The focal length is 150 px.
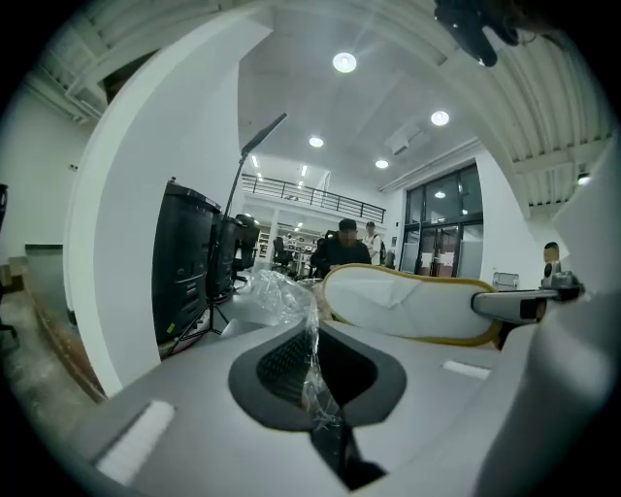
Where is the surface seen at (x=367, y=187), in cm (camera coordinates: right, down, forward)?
(283.8, -299.9, 671.9)

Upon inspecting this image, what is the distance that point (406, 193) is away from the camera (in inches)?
233.07

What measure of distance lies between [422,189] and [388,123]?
3169 millimetres

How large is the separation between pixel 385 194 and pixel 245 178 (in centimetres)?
685.8

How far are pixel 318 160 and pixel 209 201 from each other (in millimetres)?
6391

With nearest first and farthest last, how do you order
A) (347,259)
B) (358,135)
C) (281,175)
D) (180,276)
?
(180,276), (347,259), (358,135), (281,175)

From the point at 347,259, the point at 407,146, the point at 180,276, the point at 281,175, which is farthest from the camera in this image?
the point at 281,175

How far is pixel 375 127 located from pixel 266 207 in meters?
5.086

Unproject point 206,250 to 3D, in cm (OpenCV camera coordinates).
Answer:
(-79.8, 2.3, 98.7)

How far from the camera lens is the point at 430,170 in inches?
167.67

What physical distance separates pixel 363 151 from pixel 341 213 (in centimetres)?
273.4

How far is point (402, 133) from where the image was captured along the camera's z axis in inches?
141.12

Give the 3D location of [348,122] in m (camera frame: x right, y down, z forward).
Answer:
(1.284, -4.172, 3.912)

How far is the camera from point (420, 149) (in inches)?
152.80

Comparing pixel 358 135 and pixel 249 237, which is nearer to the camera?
pixel 249 237

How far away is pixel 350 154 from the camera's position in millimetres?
5323

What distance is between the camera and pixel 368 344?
70 mm

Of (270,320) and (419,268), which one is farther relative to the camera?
(419,268)

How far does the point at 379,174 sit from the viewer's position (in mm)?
5919

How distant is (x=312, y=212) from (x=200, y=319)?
5744 mm

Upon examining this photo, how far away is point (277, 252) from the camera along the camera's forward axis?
4.576 meters

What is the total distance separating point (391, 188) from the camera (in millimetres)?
6212

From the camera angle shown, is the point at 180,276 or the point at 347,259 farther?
the point at 347,259
